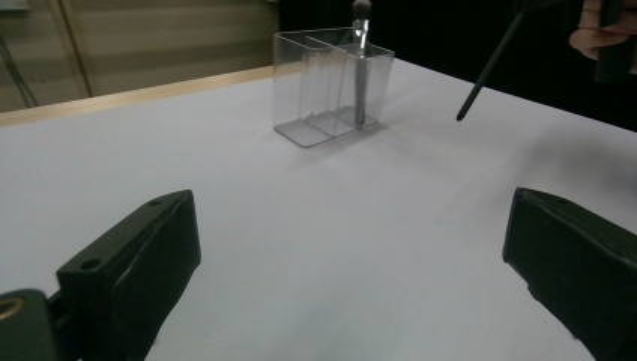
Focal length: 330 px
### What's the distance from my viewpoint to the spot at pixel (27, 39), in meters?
1.08 meters

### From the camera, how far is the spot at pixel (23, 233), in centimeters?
21 centimeters

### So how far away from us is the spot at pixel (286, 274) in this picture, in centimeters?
21 centimeters

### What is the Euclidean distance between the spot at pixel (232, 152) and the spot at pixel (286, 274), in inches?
6 inches

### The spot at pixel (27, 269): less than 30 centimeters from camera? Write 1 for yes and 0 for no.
1

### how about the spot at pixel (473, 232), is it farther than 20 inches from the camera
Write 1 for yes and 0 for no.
0

